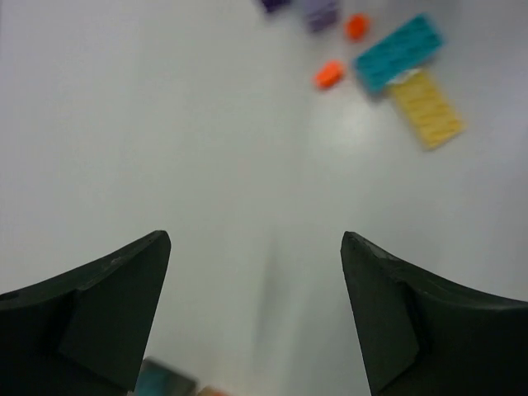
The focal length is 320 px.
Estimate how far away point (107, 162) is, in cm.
38.5
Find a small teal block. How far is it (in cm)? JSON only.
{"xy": [417, 40], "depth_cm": 24.8}
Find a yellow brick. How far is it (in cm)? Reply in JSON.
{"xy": [437, 123], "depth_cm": 26.1}
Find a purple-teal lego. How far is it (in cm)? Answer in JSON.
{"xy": [322, 12], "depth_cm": 26.7}
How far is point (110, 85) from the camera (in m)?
0.37
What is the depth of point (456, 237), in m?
0.28
